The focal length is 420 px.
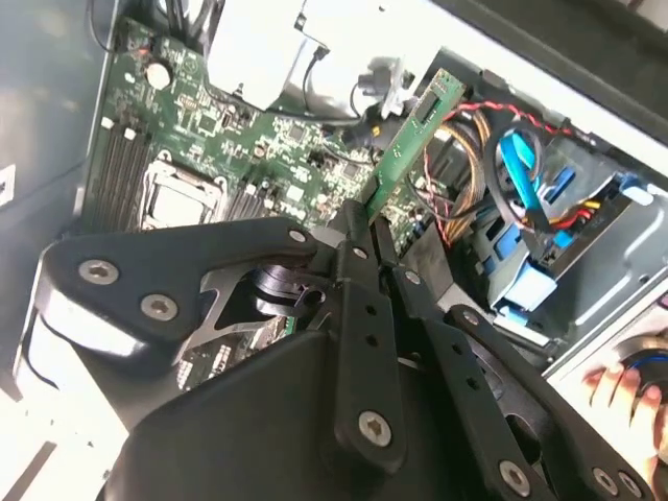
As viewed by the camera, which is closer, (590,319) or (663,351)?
(590,319)

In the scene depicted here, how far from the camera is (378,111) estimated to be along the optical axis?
0.922 ft

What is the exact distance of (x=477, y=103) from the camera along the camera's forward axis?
0.251 metres

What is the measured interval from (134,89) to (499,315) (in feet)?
1.136

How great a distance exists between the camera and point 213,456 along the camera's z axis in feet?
0.191

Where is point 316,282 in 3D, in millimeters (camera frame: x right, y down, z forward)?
(-4, 10, 117)

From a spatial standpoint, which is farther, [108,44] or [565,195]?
[108,44]

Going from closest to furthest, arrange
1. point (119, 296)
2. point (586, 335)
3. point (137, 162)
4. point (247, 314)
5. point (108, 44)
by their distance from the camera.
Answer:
point (119, 296) → point (247, 314) → point (586, 335) → point (108, 44) → point (137, 162)

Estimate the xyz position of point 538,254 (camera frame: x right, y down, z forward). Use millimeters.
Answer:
(104, 3, 208)

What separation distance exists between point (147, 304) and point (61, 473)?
180.0 cm

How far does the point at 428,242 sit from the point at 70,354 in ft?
1.034

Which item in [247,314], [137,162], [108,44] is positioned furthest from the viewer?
[137,162]

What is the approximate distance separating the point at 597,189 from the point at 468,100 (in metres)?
0.090

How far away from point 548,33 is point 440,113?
0.295 ft

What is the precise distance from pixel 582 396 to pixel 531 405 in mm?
514

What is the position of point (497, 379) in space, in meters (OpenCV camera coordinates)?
(0.043, 0.034, 0.107)

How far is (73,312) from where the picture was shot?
69 millimetres

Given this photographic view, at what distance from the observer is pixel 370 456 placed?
0.061m

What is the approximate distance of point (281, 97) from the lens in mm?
352

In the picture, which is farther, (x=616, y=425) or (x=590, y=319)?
(x=616, y=425)

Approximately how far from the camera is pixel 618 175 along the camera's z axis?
0.751 ft

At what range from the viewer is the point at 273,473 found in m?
0.060

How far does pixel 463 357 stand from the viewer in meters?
0.094
